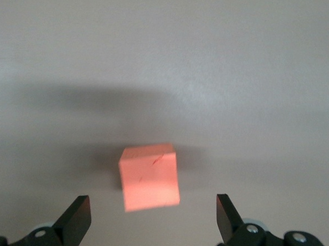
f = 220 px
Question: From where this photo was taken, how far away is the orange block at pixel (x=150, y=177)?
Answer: 24.0 cm

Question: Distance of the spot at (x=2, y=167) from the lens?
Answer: 28.6 cm

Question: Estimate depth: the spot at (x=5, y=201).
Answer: 29.2 cm

